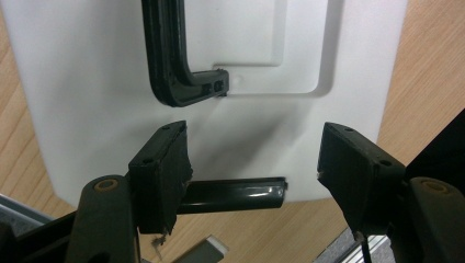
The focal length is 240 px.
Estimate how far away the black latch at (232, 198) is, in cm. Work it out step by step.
True size ≈ 1.7 cm
Opposite edges: (231, 180), (233, 211)
Size in the image = √((233 − 231)² + (211 − 180)²) = 31 px
Depth = focal length × true size ÷ size in the image = 240 × 1.7 ÷ 31 = 13.2 cm
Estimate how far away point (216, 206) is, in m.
0.128
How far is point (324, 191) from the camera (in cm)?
13.9
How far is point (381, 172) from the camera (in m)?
0.067
